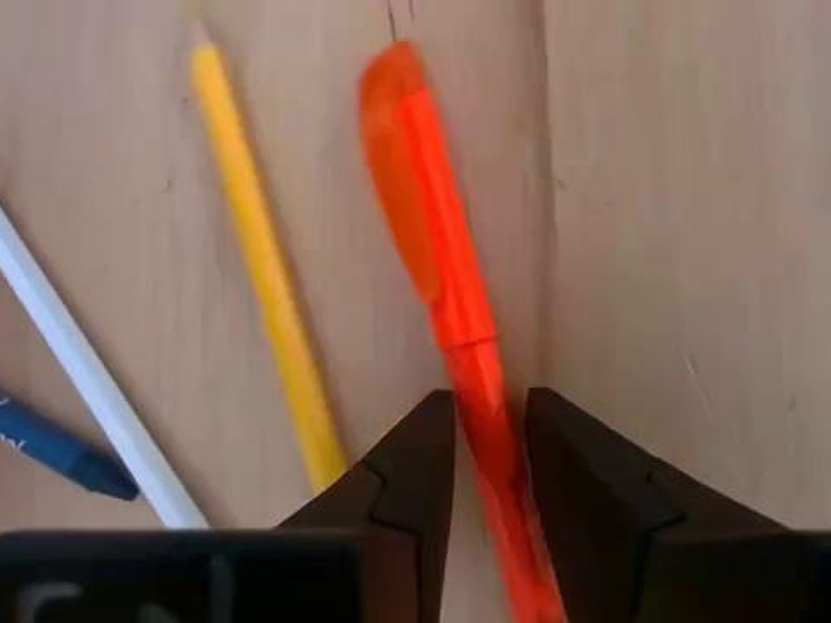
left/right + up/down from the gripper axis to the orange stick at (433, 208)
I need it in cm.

1.3 cm left, 3.7 cm up

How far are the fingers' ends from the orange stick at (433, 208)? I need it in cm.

4.0 cm

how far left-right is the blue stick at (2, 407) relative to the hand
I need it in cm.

10.8 cm left

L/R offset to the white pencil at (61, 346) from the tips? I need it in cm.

9.2 cm left

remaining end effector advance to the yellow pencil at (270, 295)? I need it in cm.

0.9 cm

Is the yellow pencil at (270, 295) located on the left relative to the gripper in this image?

yes

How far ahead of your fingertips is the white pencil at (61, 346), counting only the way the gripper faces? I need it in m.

0.013 m

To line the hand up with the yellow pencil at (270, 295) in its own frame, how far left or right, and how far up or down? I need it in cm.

4.5 cm left, 2.0 cm up

